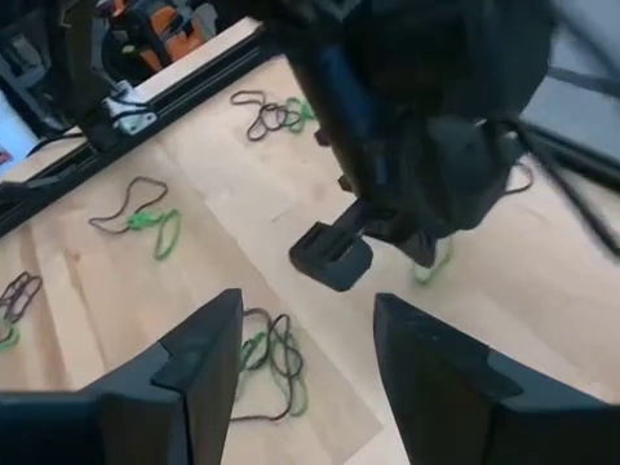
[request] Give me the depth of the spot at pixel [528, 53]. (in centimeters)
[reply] Depth: 20.1 centimeters.
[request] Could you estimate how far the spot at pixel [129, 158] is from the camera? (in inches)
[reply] 25.5 inches or so.
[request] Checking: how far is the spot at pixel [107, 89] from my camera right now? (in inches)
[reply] 24.3 inches.
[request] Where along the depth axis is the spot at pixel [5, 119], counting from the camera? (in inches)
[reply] 77.7 inches.
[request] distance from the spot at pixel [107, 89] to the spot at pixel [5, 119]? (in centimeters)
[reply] Around 186.5 centimeters, point to point.
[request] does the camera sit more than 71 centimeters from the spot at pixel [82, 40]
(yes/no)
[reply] No
